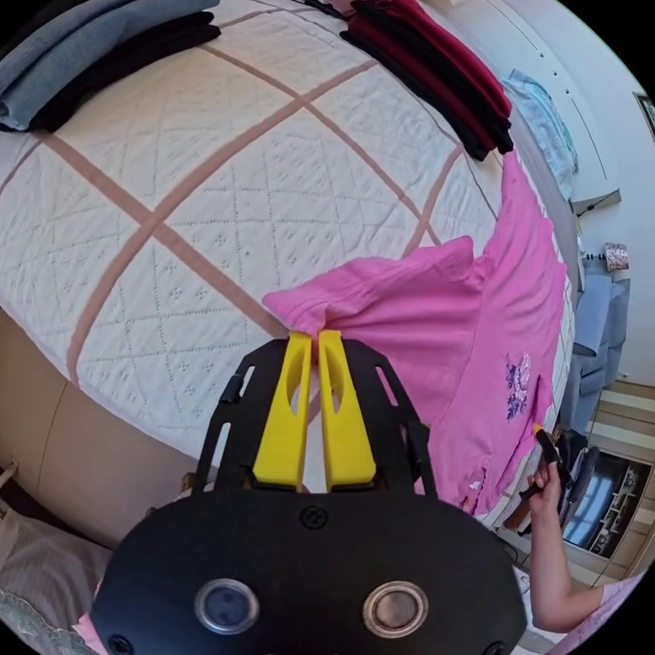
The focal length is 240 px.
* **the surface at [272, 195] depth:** 205 millimeters.
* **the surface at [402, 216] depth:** 282 millimeters.
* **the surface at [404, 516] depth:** 45 millimeters.
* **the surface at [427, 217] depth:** 305 millimeters.
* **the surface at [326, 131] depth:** 232 millimeters.
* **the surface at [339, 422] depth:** 76 millimeters.
